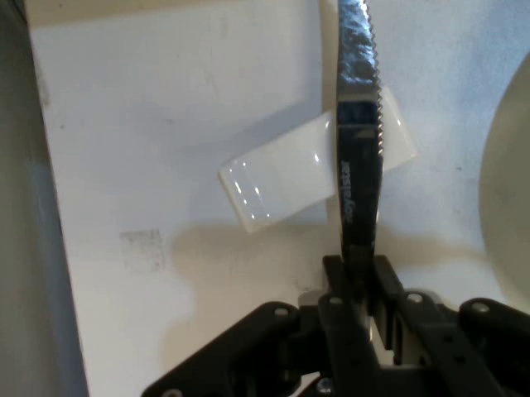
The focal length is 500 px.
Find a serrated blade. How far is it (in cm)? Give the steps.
Pixel: (359, 134)
Edges: (337, 131), (381, 130)
Apparent size = √((381 − 337)² + (131 − 130)²) = 44 px
Real size ≈ 1.4 cm
Distance from the camera = focal length × real size / apparent size = 500 × 1.4 / 44 = 15.9 cm
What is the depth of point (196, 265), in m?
0.22
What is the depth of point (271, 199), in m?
0.20
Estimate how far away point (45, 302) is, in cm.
52.5
